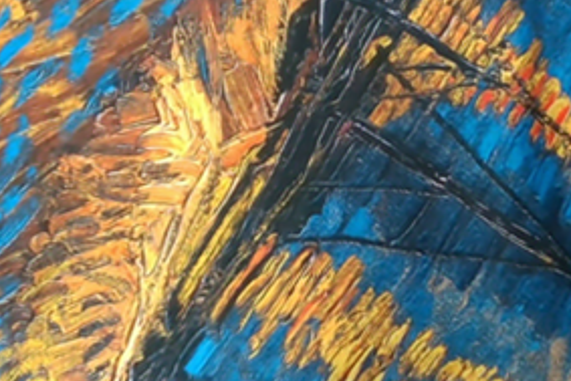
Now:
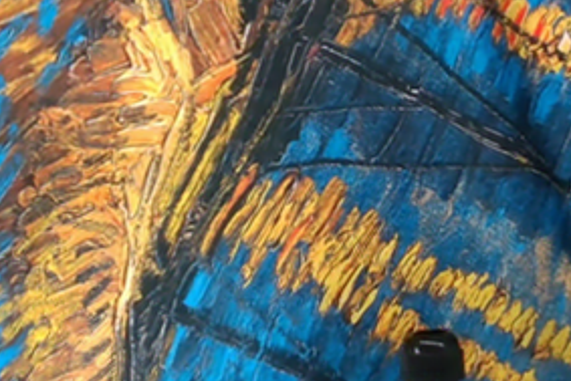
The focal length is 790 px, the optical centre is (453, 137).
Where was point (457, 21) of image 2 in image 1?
[496, 116]
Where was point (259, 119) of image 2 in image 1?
[283, 190]
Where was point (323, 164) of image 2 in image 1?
[343, 241]
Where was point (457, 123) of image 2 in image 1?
[483, 216]
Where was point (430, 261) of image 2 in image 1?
[440, 349]
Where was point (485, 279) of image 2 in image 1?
[493, 372]
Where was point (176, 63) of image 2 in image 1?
[206, 124]
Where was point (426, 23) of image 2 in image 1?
[464, 113]
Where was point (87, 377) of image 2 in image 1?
out of view
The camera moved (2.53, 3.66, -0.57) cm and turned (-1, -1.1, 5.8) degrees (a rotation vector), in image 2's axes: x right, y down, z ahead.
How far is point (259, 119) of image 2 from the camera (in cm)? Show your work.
Match in image 1: (283, 190)
Lens distortion: small
Without the rotation = (283, 190) rotated by (1, 1.1, -5.8) degrees = (304, 192)
Parallax in y = 192 - 119 = 73 px
Pixels from centre = 192 - 137 = 55 px
Depth = (focal length * move down - pixels from centre * move ahead) / parallax = (790 * 3.66 - 55 * (-0.57)) / 73 = (2891.4 - (-31.35)) / 73 = 2922.75 / 73 = 40.0 cm
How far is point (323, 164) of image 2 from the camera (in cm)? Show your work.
Match in image 1: (343, 241)
Lens distortion: small
Without the rotation = (343, 241) rotated by (1, 1.1, -5.8) degrees = (369, 237)
Parallax in y = 237 - 164 = 73 px
Pixels from centre = 237 - 137 = 100 px
Depth = (focal length * move down - pixels from centre * move ahead) / parallax = (790 * 3.66 - 100 * (-0.57)) / 73 = (2891.4 - (-57)) / 73 = 2948.4 / 73 = 40.4 cm
